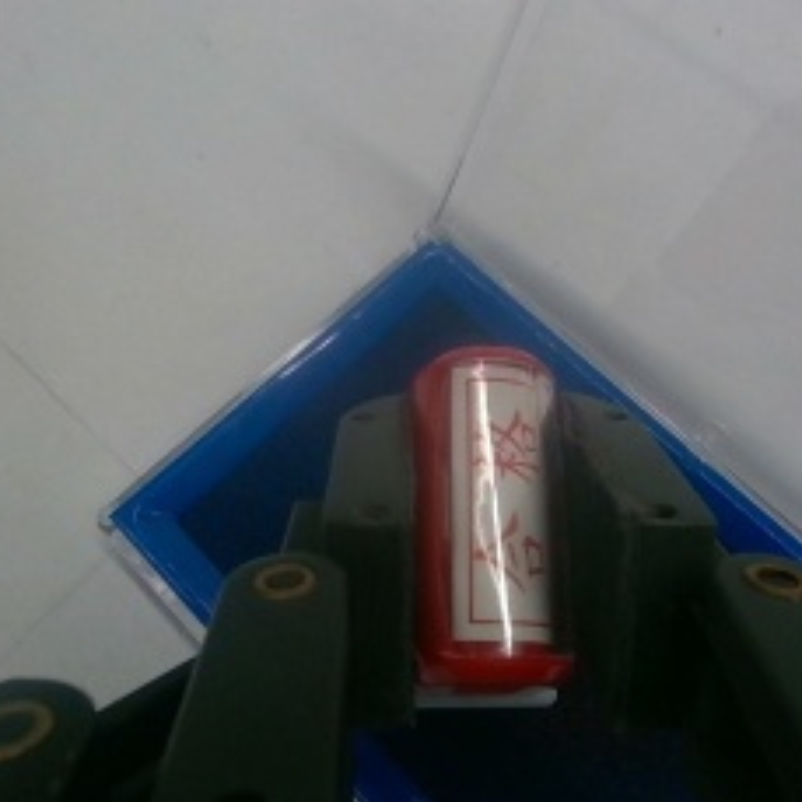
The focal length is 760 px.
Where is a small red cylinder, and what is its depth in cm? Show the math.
Location: (485, 390)
Endpoints: (477, 347), (495, 690)
Apparent size = sqrt((495 - 477)^2 + (690 - 347)^2) = 343 px
True size ≈ 4.6 cm
Distance from the camera = focal length * true size / apparent size = 760 * 4.6 / 343 = 10.2 cm
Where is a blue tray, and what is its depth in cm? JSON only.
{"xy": [502, 772], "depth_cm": 12.0}
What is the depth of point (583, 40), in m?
0.193
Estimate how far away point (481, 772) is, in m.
0.120
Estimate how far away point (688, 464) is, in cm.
13.7
